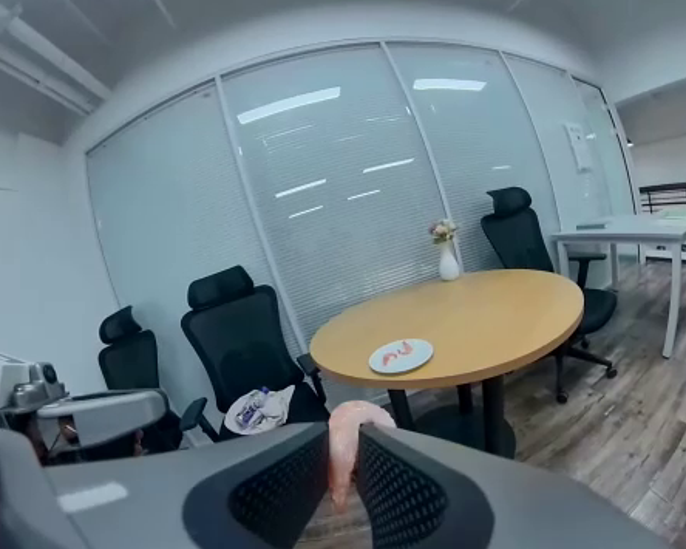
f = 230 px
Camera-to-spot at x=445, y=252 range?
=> 1.13 metres.
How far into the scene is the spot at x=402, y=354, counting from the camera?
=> 0.51 metres.
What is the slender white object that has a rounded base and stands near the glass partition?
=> It is a white vase holding flowers.
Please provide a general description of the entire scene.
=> The photo shows an office space with frosted or blind-covered glass partitions, black office chairs and an oval wooden-topped table. A plate with pinkish pieces and a vase of flowers rest on the table. In the foreground, a dark gripper holds a pink, curved item.
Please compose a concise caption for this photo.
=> A gripper holds a pink, curved item before an oval table in an office.
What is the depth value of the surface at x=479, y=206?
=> 1.37 metres.
